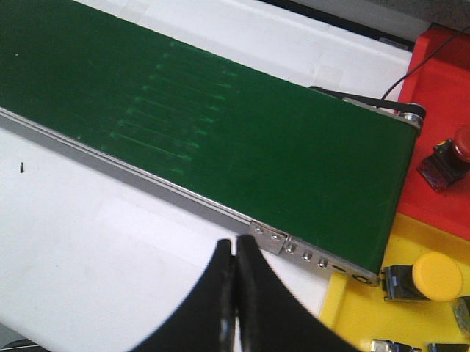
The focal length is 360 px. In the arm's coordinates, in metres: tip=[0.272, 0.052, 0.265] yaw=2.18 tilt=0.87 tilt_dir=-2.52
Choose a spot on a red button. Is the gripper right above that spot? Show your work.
Red button: at (447, 163)
Going straight down, the gripper lands at: (246, 333)
Error right in the image ≈ 0.205 m
Error up in the image ≈ 0.141 m
Image right, in the arm's axes = (cos(yaw), sin(yaw)) = (cos(2.18), sin(2.18)) = (-0.572, 0.820)
Image up, in the arm's axes = (-sin(yaw), cos(yaw)) = (-0.820, -0.572)
Move = error right × image right + error up × image up = 0.205 × (-0.572, 0.820) + 0.141 × (-0.820, -0.572) = (-0.233, 0.087) m
Goal = tip + move = (0.272, 0.052) + (-0.233, 0.087) = (0.039, 0.139) m
Length of the move = √((-0.233)² + 0.087²) = 0.249 m
Lined up (within 0.02 m)? 0.249 ≥ 0.02, so no
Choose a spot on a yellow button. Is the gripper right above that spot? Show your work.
Yellow button: at (426, 278)
Going straight down, the gripper lands at: (246, 333)
Error right in the image ≈ 0.140 m
Error up in the image ≈ 0.027 m
Image right, in the arm's axes = (cos(yaw), sin(yaw)) = (cos(2.18), sin(2.18)) = (-0.572, 0.820)
Image up, in the arm's axes = (-sin(yaw), cos(yaw)) = (-0.820, -0.572)
Move = error right × image right + error up × image up = 0.140 × (-0.572, 0.820) + 0.027 × (-0.820, -0.572) = (-0.102, 0.099) m
Goal = tip + move = (0.272, 0.052) + (-0.102, 0.099) = (0.170, 0.151) m
Length of the move = √((-0.102)² + 0.099²) = 0.142 m
Lined up (within 0.02 m)? 0.142 ≥ 0.02, so no
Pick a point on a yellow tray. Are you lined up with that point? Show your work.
Yellow tray: at (353, 308)
Going straight down, the gripper lands at: (246, 333)
Error right in the image ≈ 0.102 m
Error up in the image ≈ 0.018 m
Image right, in the arm's axes = (cos(yaw), sin(yaw)) = (cos(2.18), sin(2.18)) = (-0.572, 0.820)
Image up, in the arm's axes = (-sin(yaw), cos(yaw)) = (-0.820, -0.572)
Move = error right × image right + error up × image up = 0.102 × (-0.572, 0.820) + 0.018 × (-0.820, -0.572) = (-0.073, 0.073) m
Goal = tip + move = (0.272, 0.052) + (-0.073, 0.073) = (0.199, 0.125) m
Length of the move = √((-0.073)² + 0.073²) = 0.103 m
Lined up (within 0.02 m)? 0.103 ≥ 0.02, so no
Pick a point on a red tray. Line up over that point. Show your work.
Red tray: at (440, 87)
Going straight down, the gripper lands at: (246, 333)
Error right in the image ≈ 0.251 m
Error up in the image ≈ 0.267 m
Image right, in the arm's axes = (cos(yaw), sin(yaw)) = (cos(2.18), sin(2.18)) = (-0.572, 0.820)
Image up, in the arm's axes = (-sin(yaw), cos(yaw)) = (-0.820, -0.572)
Move = error right × image right + error up × image up = 0.251 × (-0.572, 0.820) + 0.267 × (-0.820, -0.572) = (-0.363, 0.053) m
Goal = tip + move = (0.272, 0.052) + (-0.363, 0.053) = (-0.091, 0.105) m
Length of the move = √((-0.363)² + 0.053²) = 0.367 m
Lined up already (within 0.02 m)? 0.367 ≥ 0.02, so no
